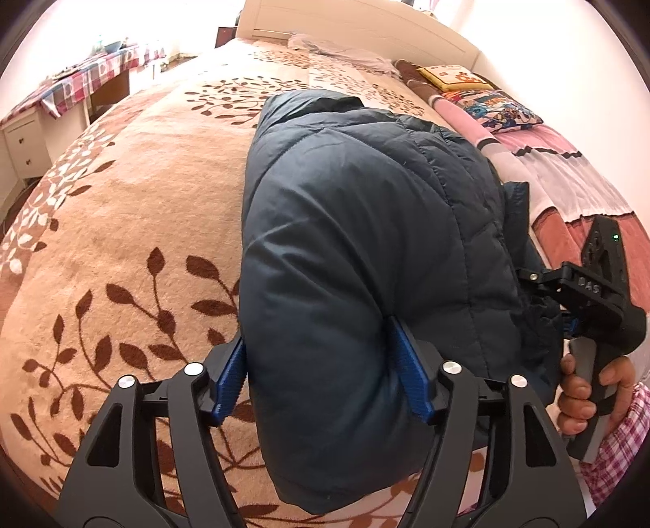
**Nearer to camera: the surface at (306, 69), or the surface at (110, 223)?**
The surface at (110, 223).

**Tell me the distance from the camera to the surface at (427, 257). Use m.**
0.123 m.

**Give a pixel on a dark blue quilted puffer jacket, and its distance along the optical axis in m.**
(365, 227), 0.115 m

